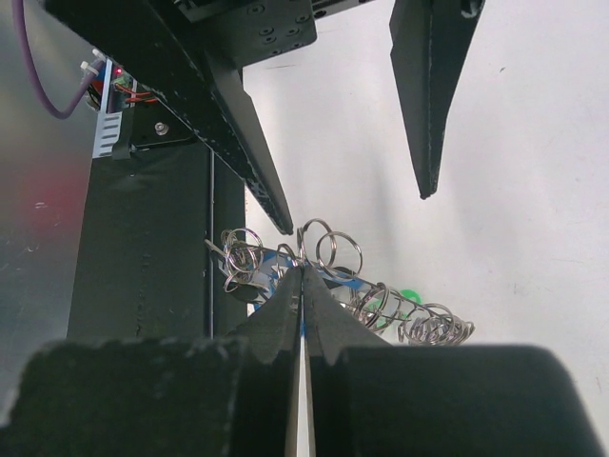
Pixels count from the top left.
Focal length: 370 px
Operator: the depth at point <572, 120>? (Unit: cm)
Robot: About 34.2cm from the camera.
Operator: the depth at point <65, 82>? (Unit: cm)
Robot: About 43.8cm from the camera.
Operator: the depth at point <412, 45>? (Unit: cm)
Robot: About 13.1cm from the camera.
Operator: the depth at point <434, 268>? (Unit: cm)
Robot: About 31.3cm from the camera.
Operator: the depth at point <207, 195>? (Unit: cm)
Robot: About 36.2cm from the camera.
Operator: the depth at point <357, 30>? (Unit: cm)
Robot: About 40.9cm from the camera.
